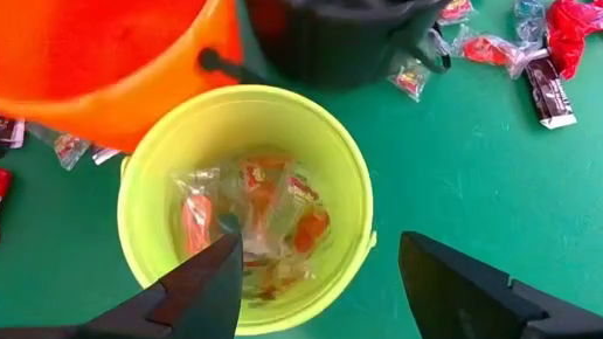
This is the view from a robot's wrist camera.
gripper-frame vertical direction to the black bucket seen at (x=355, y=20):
up
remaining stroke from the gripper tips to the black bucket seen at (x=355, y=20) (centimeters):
14.5
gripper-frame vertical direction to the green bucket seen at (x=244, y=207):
down
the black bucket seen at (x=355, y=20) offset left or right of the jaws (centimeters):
2.7 right
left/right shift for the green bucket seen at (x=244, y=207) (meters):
0.044 left
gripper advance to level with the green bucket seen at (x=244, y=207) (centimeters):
16.0
